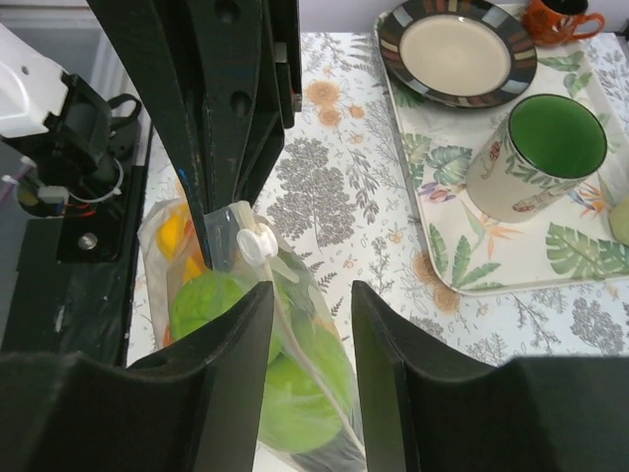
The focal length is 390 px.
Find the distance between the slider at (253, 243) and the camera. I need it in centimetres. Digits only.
15.5
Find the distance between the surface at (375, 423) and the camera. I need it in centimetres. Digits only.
9.0
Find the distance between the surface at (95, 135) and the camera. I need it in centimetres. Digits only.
37.4
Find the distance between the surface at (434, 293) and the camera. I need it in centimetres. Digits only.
44.2
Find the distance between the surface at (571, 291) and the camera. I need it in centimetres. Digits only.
44.9
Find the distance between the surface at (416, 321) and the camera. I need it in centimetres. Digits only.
42.9
